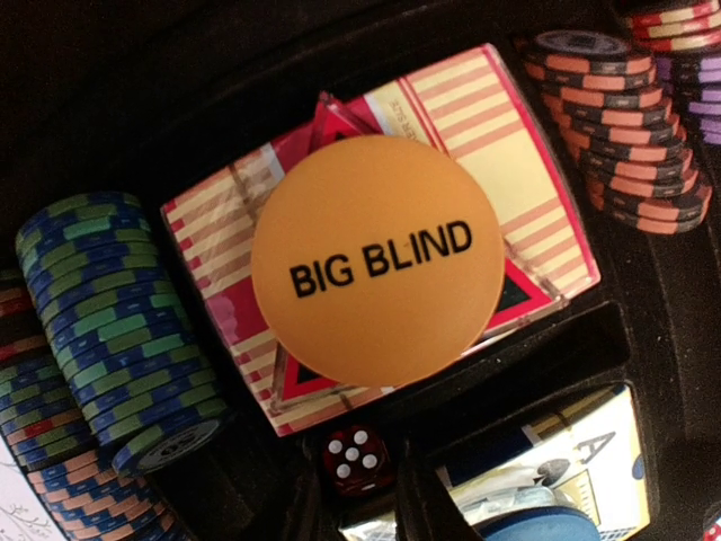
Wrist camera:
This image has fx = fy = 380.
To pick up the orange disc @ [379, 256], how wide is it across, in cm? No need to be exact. 5
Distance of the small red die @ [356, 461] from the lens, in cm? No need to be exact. 9
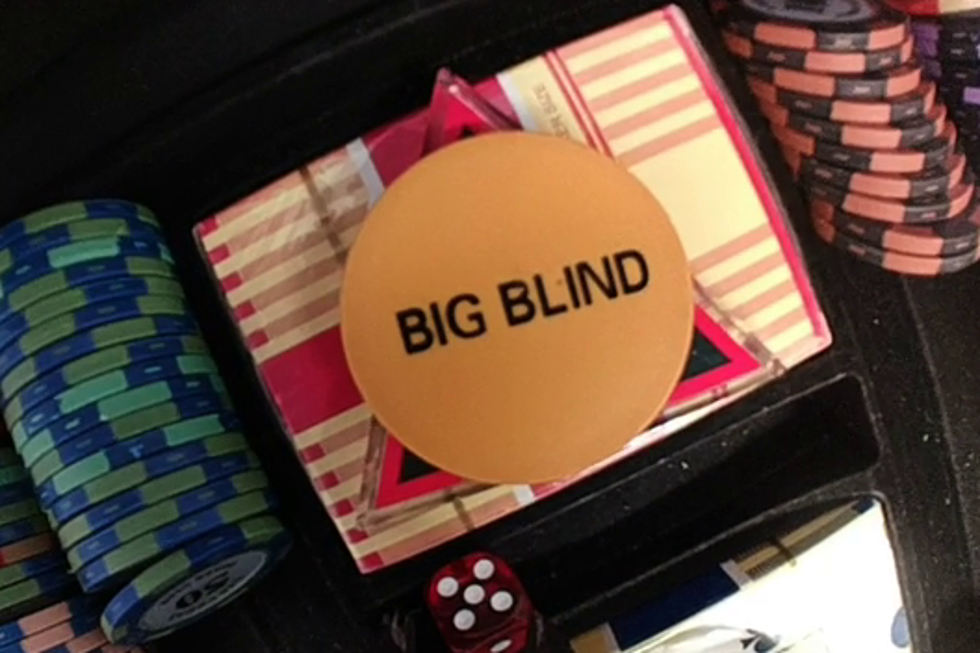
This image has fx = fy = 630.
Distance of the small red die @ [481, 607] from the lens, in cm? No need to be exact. 10
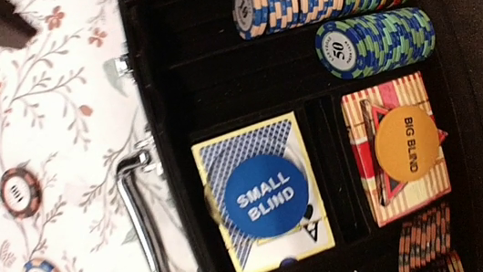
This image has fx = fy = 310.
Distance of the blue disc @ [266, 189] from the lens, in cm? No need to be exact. 17
